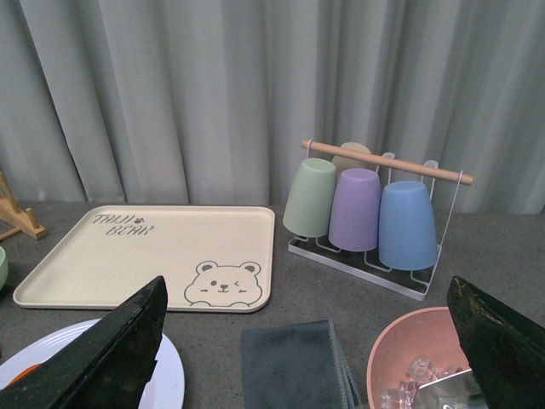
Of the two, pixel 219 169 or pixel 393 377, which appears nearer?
pixel 393 377

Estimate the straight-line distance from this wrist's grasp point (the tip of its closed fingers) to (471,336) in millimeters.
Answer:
48

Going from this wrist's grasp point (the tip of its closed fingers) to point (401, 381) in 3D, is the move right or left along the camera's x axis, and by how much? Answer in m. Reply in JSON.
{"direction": "right", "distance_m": 0.124}

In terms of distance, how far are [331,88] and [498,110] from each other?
0.30m

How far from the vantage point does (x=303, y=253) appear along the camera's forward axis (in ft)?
1.89

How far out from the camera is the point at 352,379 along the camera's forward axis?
1.219ft

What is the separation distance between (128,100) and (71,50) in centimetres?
11.6

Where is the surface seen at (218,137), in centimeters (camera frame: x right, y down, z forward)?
(-10.5, -13.6, 65.0)

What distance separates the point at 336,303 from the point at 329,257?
0.09 meters

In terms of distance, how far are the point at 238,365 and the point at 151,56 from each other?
20.01 inches

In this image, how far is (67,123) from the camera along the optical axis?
63.3 centimetres

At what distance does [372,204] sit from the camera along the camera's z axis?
1.539 feet

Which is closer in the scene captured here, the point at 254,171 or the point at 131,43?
the point at 131,43

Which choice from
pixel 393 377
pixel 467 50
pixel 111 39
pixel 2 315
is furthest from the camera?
pixel 467 50

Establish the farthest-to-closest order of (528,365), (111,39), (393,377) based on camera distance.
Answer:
1. (111,39)
2. (393,377)
3. (528,365)

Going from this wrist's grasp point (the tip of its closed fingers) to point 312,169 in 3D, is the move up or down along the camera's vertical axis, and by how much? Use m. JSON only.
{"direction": "up", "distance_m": 0.081}

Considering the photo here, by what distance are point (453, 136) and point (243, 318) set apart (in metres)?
0.54

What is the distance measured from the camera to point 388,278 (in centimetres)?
51.5

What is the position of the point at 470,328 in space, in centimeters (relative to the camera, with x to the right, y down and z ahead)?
(5.3, 3.2, 9.0)

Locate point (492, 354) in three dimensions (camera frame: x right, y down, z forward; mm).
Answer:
(54, 36, 82)

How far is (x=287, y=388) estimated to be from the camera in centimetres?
36.6

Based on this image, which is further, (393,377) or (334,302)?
(334,302)

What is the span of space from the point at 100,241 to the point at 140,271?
13.2 centimetres

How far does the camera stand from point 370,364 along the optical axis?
0.956 ft

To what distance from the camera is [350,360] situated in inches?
15.93

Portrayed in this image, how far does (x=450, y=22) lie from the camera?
54.7 centimetres

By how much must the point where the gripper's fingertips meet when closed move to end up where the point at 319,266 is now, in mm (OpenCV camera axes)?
(69, 72, 455)
